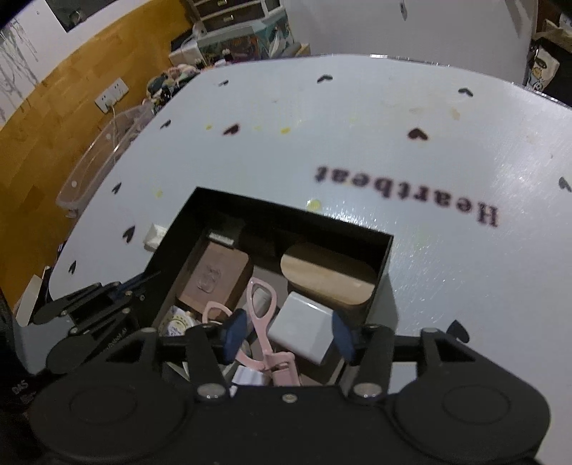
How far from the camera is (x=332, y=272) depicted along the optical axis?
222 mm

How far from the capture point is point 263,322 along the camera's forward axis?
217 millimetres

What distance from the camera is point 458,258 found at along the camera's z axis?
0.220 meters

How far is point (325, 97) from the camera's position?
0.387 m

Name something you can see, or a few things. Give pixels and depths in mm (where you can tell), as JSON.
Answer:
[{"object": "wooden oval case", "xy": [327, 277], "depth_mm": 221}, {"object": "white charger cube", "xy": [304, 331], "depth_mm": 202}, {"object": "black open box", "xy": [297, 215], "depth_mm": 215}, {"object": "clear hook", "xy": [206, 280]}, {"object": "pink eyelash curler", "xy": [263, 315], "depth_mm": 225}]

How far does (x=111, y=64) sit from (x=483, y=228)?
54.42 inches

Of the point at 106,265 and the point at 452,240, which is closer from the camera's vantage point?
the point at 452,240

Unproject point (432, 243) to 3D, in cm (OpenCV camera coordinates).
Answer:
(13.8, -0.4, 23.5)

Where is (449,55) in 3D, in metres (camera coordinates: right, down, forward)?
(0.689, -0.834, 0.773)

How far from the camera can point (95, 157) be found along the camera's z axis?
2.270 feet

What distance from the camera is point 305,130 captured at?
35.7 centimetres

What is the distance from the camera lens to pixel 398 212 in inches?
10.26

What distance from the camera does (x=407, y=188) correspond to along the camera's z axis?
270 millimetres

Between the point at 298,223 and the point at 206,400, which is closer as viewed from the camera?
the point at 206,400

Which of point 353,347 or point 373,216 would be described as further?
point 373,216

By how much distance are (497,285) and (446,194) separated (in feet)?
0.374

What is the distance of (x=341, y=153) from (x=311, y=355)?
0.794ft

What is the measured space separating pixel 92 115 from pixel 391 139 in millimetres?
1170
